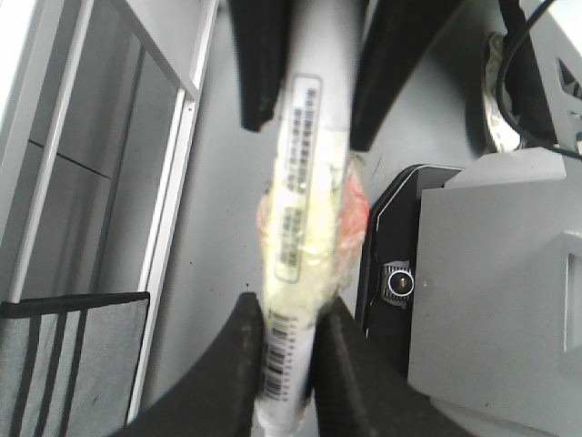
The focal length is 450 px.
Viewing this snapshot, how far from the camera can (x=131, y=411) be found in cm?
60.6

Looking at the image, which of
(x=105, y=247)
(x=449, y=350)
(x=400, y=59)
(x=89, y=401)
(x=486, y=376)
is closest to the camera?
(x=400, y=59)

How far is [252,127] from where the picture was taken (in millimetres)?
98

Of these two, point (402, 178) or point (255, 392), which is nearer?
point (255, 392)

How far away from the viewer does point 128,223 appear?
1027 millimetres

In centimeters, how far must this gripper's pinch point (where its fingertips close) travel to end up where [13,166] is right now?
26.2

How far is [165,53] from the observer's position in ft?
1.815

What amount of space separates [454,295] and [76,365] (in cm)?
51.7

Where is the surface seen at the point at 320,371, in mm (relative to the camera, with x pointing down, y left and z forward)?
(37, -6, 98)

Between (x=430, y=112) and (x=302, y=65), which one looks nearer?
(x=302, y=65)

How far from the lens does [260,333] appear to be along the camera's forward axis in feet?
0.313

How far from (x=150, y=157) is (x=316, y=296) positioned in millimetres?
1018

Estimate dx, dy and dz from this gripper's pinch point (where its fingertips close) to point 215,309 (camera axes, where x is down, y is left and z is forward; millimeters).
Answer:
(213, 172, 895)

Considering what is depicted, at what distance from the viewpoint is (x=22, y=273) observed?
1.163 feet

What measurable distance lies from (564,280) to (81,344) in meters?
0.502

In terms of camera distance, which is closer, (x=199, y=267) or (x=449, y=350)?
(x=449, y=350)

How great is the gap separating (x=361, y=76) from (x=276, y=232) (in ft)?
0.121

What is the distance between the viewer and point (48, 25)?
1.008ft

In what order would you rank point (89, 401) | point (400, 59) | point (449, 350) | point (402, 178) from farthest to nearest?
point (402, 178) → point (449, 350) → point (89, 401) → point (400, 59)

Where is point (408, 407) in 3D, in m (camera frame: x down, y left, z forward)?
(0.032, -0.018, 0.069)

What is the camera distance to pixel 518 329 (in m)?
0.540

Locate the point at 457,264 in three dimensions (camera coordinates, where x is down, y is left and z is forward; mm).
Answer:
(98, -254, 688)

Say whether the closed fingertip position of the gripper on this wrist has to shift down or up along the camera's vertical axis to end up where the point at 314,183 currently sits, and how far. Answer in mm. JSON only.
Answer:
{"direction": "up", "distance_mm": 37}

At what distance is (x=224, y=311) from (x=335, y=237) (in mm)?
954

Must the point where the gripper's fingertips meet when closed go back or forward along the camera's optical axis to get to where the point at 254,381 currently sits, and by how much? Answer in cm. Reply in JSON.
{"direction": "back", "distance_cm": 3.0}

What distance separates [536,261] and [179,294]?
744 mm

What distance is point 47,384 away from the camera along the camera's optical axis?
0.395 metres
